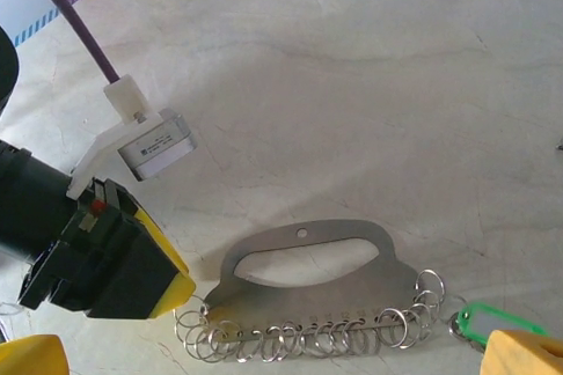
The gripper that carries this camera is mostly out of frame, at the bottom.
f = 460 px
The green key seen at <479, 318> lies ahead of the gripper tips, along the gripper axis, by 13.7 cm.
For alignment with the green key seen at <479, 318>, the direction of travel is right.
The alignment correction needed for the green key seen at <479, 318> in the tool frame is 12.2 cm right and 11.4 cm down.
